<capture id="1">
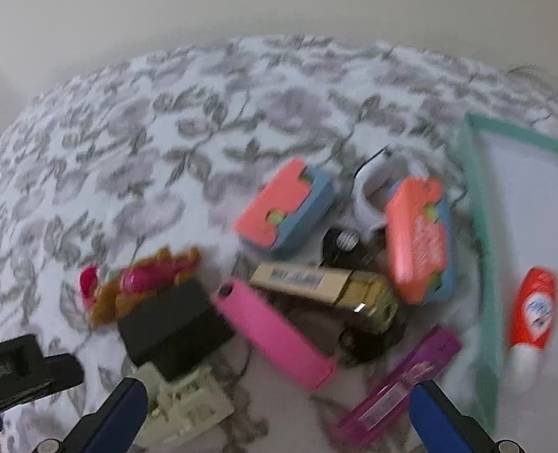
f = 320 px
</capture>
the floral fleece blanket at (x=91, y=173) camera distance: 11.6 in
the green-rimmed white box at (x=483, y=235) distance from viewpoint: 6.4 in
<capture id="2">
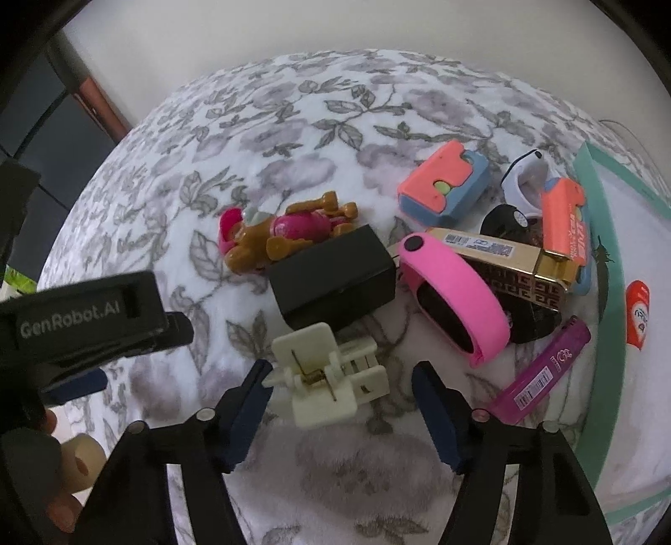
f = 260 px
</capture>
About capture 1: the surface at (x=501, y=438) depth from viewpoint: 4.3 in
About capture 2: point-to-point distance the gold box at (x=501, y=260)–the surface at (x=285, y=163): 7.0 in
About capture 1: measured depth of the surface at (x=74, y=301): 8.1 in
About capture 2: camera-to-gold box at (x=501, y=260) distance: 3.6 in
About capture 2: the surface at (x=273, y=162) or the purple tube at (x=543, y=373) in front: the purple tube at (x=543, y=373)
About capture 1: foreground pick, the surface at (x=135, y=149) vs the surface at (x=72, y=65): the surface at (x=135, y=149)
